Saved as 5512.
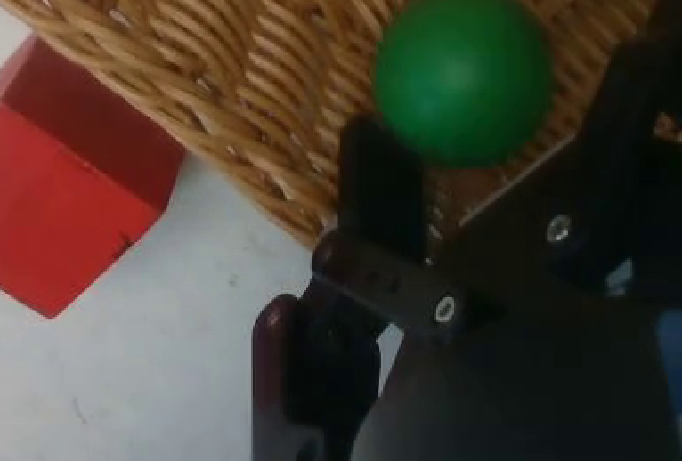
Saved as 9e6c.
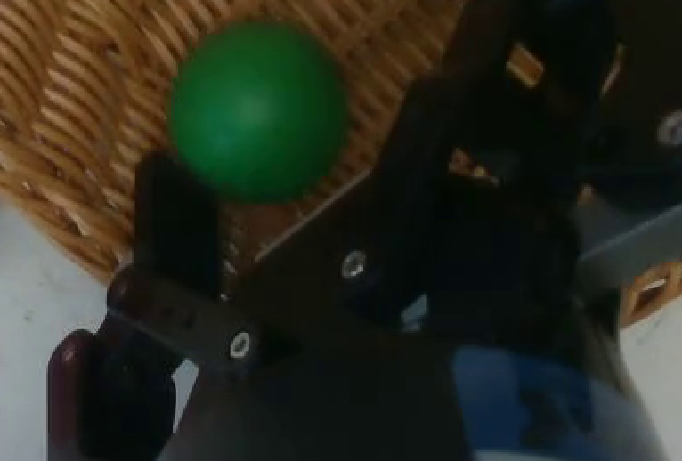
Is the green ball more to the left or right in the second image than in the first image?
left
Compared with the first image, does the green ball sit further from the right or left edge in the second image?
right
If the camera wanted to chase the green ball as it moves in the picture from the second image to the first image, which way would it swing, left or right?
right
